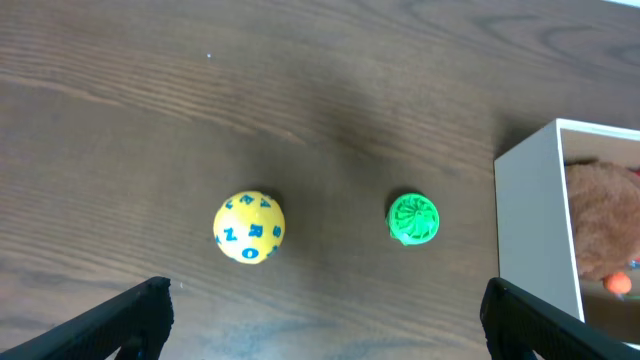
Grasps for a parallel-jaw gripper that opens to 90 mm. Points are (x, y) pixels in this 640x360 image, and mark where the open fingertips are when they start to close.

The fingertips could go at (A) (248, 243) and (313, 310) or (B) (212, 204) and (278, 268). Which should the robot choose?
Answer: B

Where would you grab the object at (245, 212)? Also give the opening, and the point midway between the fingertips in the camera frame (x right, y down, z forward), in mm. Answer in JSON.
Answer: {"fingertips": [[211, 254], [289, 205]], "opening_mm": 85, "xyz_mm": [-67, 45, 306]}

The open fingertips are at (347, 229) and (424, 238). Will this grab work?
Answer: No

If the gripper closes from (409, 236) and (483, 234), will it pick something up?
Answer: No

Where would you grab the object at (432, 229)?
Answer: [[388, 194], [429, 251]]

